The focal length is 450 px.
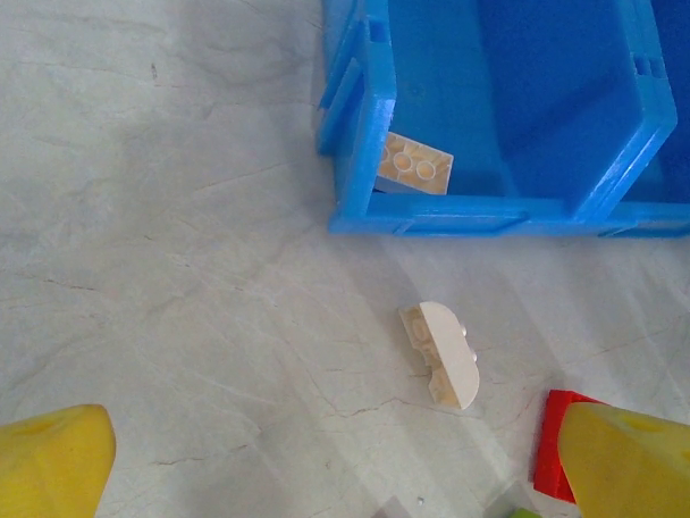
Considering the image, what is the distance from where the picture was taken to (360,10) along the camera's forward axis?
0.636 feet

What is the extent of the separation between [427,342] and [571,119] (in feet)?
0.514

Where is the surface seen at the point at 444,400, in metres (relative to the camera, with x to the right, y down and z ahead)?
(0.059, 0.084, 0.267)

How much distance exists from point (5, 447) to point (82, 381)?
18.1 centimetres

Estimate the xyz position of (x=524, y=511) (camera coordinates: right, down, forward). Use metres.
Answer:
(0.109, 0.152, 0.269)

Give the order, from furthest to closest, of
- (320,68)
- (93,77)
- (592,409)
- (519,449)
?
(320,68), (519,449), (93,77), (592,409)

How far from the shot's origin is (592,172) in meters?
0.251

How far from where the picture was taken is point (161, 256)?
0.829ft

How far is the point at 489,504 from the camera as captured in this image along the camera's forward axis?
0.274 metres

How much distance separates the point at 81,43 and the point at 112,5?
3.5 cm

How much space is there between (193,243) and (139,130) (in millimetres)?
78

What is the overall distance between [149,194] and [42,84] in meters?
0.090

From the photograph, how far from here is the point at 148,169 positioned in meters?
0.261

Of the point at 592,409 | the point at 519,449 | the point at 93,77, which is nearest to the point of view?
the point at 592,409

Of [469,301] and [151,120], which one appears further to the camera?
[469,301]

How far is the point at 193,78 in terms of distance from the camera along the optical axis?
11.05 inches

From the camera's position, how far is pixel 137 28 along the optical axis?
0.912ft

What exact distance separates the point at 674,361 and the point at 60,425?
39.7 cm

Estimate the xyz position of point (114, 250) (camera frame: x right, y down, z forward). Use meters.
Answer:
(-0.130, -0.005, 0.246)

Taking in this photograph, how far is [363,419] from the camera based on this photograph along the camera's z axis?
264mm

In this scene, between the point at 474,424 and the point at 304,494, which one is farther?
the point at 474,424

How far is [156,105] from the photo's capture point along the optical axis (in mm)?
271
